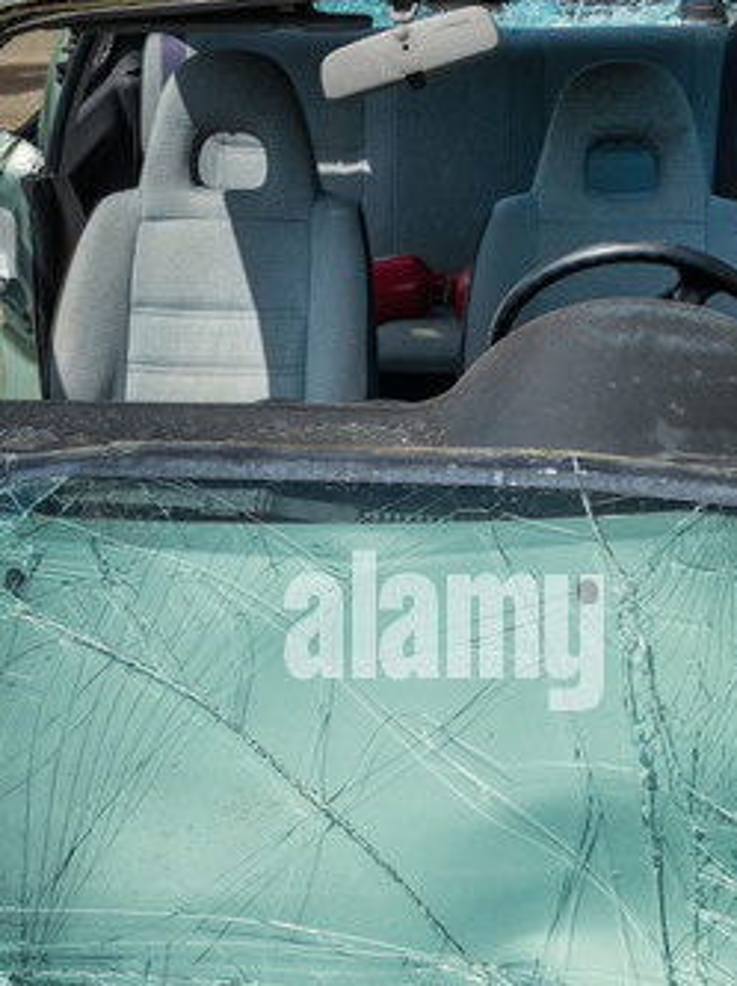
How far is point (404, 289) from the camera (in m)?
4.883
